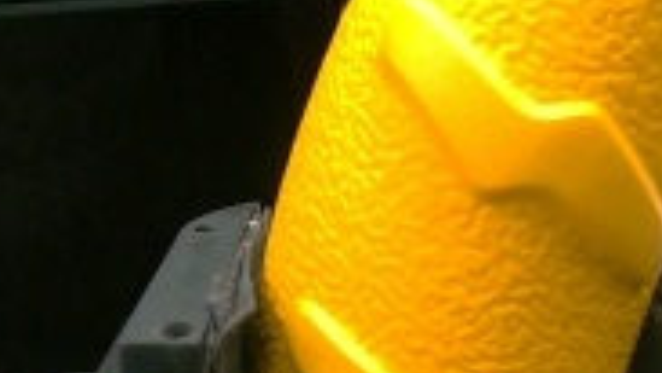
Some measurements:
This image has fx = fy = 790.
distance from camera to the spot at [186, 81], in metres? A rough figure will do. Just the number. 1.2
Give the 3D distance separating the spot at [298, 30] and the spot at [113, 277]. (in metres) A rough figure will do. Just the number. 0.5
Estimate the true distance between the spot at [74, 135] and the spot at [211, 114]. (in metres) A rough figure will do. Just the number. 0.2
Depth estimate for the spot at [298, 30], please. (in metres) A rough figure will do. Just the number. 1.4
Can you tell if the spot at [211, 114] is closer to the camera than the spot at [1, 295]? Write 1 for yes and 0 for no. 0
how far is the spot at [186, 81] from the spot at [142, 193] in real life
(in metres) A rough figure will do. Just the number. 0.2
depth of the spot at [74, 135]
(in metres) A rough figure will do. Just the number. 1.2
Is the gap between the camera and the spot at [113, 277] smaller than 0.69m? Write 1 for yes and 0 for no. 0
